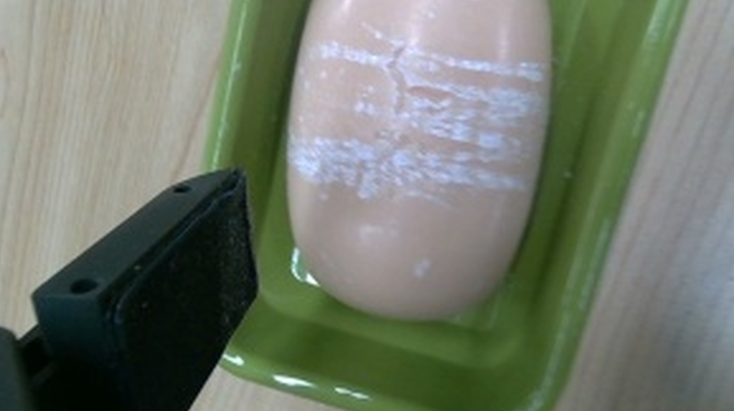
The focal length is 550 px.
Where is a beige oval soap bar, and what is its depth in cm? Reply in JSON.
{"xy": [417, 112], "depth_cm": 11.6}
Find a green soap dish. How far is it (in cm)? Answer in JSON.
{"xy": [458, 379], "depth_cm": 14.4}
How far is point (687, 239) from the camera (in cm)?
15.1
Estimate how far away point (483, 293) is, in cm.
12.8
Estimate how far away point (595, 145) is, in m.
0.126
